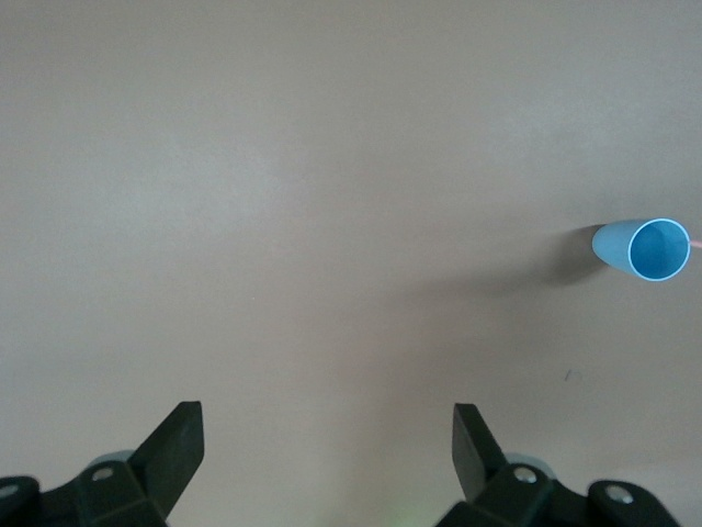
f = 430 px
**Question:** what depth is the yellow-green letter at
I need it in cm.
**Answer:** No yellow-green letter in view, so I can't say.

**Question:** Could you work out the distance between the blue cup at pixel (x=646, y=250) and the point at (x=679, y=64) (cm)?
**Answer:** They're about 26.3cm apart.

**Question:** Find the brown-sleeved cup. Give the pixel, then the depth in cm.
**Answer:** I don't see a brown-sleeved cup.

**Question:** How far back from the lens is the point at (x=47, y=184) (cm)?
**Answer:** Estimated at 60.9cm.

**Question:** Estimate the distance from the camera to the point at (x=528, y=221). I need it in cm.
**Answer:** Around 62.2cm.

